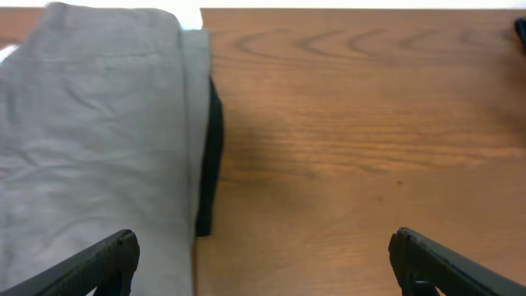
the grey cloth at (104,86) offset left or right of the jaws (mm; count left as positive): 205
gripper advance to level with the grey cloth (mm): 268
